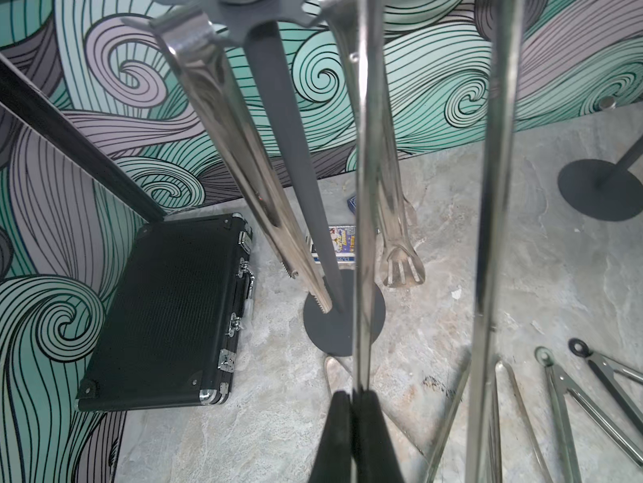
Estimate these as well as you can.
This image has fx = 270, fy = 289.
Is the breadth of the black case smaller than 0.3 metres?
Yes
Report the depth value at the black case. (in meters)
Approximately 0.413 metres
